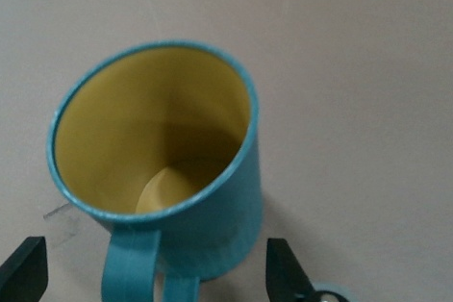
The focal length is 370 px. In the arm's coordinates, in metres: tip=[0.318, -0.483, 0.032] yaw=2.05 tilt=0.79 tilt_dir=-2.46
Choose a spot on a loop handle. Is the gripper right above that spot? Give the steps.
Loop handle: at (148, 291)
Where the gripper would land: (156, 259)
Gap right in the picture ≈ 0.008 m, ignoring height (the point only appears left of the landing spot because of the viewpoint)
Gap up in the picture ≈ -0.023 m
Picture right, in the arm's axes = (cos(yaw), sin(yaw)) = (cos(2.05), sin(2.05)) = (-0.461, 0.887)
Picture up, in the arm's axes = (-sin(yaw), cos(yaw)) = (-0.887, -0.461)
Move = gap right · picture right + gap up · picture up = 0.008 · (-0.461, 0.887) + (-0.023) · (-0.887, -0.461) = (0.017, 0.018) m
Target = tip + move = (0.318, -0.483) + (0.017, 0.018) = (0.335, -0.465) m
Length of the move = √(0.017² + 0.018²) = 0.025 m
Lined up (within 0.02 m)? 0.025 ≥ 0.02, so no
